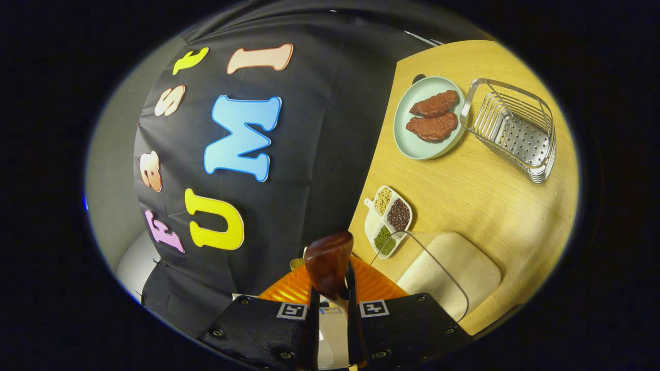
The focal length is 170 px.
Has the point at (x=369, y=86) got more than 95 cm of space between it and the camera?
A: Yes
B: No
B
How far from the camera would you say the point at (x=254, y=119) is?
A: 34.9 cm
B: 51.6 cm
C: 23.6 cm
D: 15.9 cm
B
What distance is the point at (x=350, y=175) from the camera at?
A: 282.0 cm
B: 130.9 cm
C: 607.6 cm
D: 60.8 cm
D
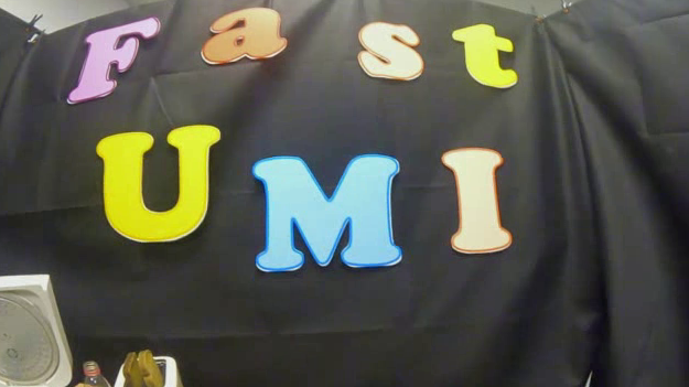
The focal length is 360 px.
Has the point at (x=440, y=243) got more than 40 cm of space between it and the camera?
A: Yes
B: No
A
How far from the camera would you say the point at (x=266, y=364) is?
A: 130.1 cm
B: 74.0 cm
B
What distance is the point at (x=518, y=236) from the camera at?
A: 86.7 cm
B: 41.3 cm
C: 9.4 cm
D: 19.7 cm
A
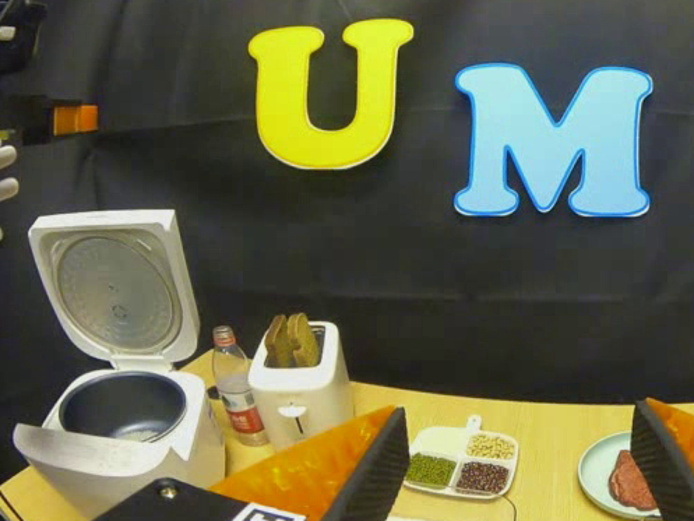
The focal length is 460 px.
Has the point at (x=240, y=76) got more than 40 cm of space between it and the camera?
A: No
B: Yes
B
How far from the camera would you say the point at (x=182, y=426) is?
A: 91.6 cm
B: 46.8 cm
B
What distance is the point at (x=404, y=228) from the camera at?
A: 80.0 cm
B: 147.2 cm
A
